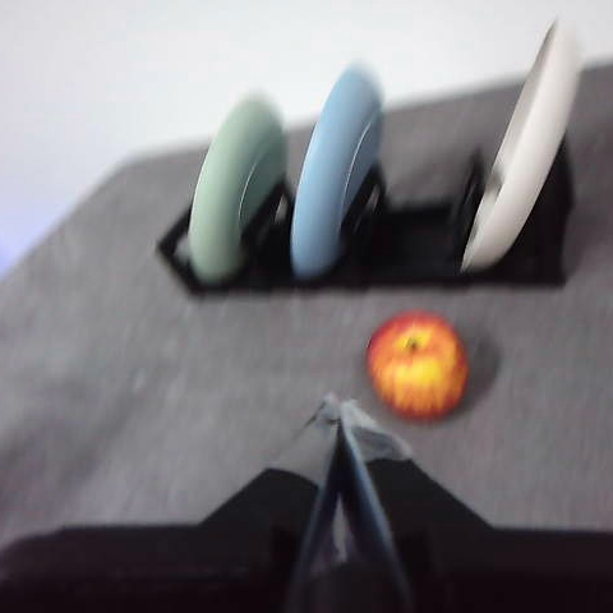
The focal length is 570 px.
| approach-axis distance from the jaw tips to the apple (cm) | 22 |
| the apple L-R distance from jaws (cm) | 5 to the right |
